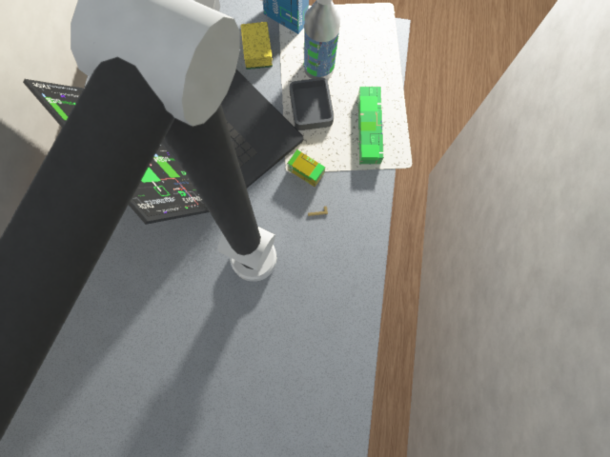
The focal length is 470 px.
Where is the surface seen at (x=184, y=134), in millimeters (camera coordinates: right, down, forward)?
(-88, -68, 341)

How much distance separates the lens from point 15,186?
90.9cm

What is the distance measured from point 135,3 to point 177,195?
0.622 meters

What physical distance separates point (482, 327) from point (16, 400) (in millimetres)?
1053

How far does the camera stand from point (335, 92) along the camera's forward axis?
101.9 centimetres

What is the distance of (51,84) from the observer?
851 mm

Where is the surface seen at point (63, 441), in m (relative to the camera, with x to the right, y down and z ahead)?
(-0.430, 0.379, 0.833)

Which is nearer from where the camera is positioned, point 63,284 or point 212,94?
point 63,284

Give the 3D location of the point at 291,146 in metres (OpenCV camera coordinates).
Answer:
(-0.029, -0.171, 0.972)

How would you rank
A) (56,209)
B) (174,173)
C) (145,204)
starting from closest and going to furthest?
(56,209) → (145,204) → (174,173)

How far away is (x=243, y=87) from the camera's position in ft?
3.299

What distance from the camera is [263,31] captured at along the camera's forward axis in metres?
1.013

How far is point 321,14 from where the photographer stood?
2.786 ft

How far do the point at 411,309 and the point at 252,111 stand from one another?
1096 millimetres

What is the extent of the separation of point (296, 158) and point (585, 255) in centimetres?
53.4

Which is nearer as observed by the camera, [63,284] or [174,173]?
[63,284]

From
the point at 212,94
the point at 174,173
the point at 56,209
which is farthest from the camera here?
the point at 174,173

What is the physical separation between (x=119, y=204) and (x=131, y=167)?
23mm

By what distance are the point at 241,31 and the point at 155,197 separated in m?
0.443

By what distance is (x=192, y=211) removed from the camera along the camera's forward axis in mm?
852

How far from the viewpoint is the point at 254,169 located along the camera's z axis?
3.140 ft

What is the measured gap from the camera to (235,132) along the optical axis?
0.977 metres

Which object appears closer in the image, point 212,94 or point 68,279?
point 68,279
